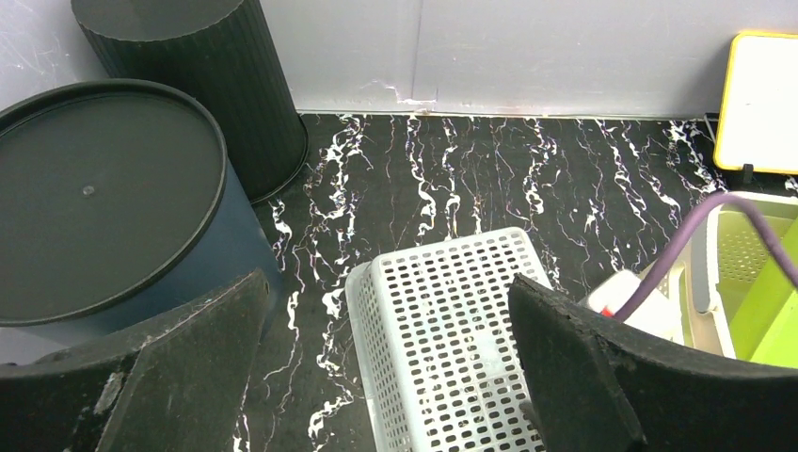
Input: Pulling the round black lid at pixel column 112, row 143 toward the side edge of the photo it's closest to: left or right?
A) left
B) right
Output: A
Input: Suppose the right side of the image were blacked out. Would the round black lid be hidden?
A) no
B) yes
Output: A
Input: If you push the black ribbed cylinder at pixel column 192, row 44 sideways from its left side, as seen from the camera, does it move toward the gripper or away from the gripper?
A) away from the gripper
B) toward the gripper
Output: B
